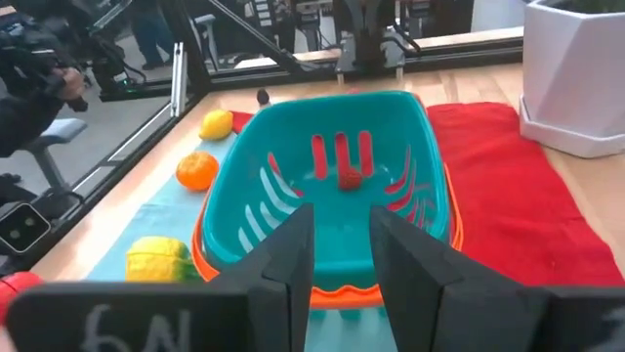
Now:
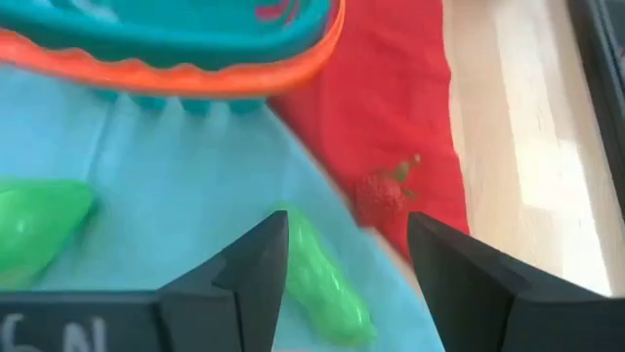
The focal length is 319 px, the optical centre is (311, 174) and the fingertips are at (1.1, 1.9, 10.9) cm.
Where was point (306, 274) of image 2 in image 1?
out of view
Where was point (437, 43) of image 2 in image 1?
[576, 219]
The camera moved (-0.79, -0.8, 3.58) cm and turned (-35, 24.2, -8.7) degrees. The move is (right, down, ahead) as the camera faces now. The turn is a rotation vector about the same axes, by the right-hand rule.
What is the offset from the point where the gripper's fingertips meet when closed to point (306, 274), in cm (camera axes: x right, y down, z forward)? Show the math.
In image 1: out of view, so can't triangulate
Depth ≈ 17.3 cm
Right of the camera = (x - centre x) · depth / focal length = (306 - 311) · 17.3 / 319 = -0.3 cm
Down from the camera = (y - centre y) · depth / focal length = (274 - 174) · 17.3 / 319 = 5.4 cm
From the fingertips = (right, down, depth) - fingertips = (-0.3, 5.4, 17.3) - (1.1, 1.9, 10.9) = (-1.4, 3.5, 6.4) cm
Is that point where the fingertips would close? no
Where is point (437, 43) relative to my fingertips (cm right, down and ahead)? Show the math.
In image 1: (576, 219)
Lens distortion: small
Without the rotation = (576, 219) rotated by (35, -24.2, 8.7) degrees = (414, 49)
Disparity in x = 414 - 437 = -23 px
Pixels from centre = 414 - 311 = 103 px
Depth = (focal length · move right - pixels from centre · move ahead) / disparity = (319 · (-0.79) - 103 · 3.58) / (-23) = (-252.01 - 368.74) / (-23) = -620.75 / (-23) = 27.0 cm
Right of the camera = (x - centre x) · depth / focal length = (437 - 311) · 27.0 / 319 = 10.7 cm
Down from the camera = (y - centre y) · depth / focal length = (43 - 174) · 27.0 / 319 = -11.1 cm
From the fingertips = (right, down, depth) - fingertips = (10.7, -11.1, 27.0) - (1.1, 1.9, 10.9) = (9.6, -13.0, 16.1) cm
Is that point where the fingertips would close? no
